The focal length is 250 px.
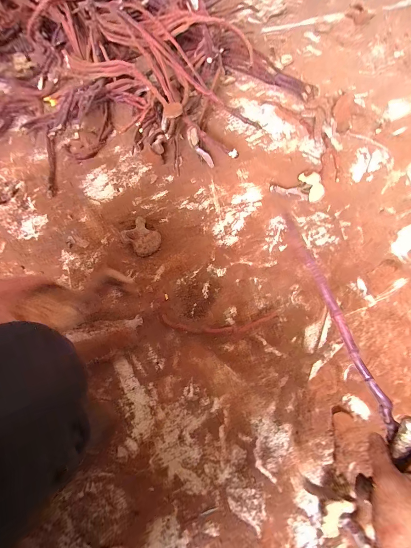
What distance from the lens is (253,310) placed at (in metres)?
0.55

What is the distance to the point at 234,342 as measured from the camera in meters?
0.52

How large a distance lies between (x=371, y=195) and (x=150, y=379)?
0.71m

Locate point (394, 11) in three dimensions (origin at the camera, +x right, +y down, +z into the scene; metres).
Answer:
(0.803, -1.114, 1.054)

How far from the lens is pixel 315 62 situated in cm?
92.2

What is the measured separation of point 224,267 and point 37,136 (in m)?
0.75

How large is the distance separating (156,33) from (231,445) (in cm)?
113.8

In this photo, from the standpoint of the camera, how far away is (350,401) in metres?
0.47

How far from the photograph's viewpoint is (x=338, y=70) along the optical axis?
0.89 m

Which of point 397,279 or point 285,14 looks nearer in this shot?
point 397,279

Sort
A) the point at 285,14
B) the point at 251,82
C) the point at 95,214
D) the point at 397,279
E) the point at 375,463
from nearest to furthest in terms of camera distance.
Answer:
the point at 375,463
the point at 397,279
the point at 95,214
the point at 251,82
the point at 285,14

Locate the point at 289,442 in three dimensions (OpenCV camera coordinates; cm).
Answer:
(15.2, 30.5, 45.0)

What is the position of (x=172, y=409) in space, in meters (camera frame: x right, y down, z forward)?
(-0.063, 0.260, 0.476)

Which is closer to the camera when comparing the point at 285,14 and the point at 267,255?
the point at 267,255

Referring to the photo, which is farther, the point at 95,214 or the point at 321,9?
the point at 321,9

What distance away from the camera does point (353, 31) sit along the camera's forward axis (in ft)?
3.20

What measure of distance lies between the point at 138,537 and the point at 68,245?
60.1 cm

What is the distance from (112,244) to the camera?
2.072 feet

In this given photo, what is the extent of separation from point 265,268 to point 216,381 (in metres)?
0.27

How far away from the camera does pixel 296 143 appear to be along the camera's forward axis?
0.75 m

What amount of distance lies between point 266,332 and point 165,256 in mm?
293

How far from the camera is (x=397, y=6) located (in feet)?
3.50

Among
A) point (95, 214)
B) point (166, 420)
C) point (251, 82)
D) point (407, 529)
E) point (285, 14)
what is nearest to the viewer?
point (407, 529)
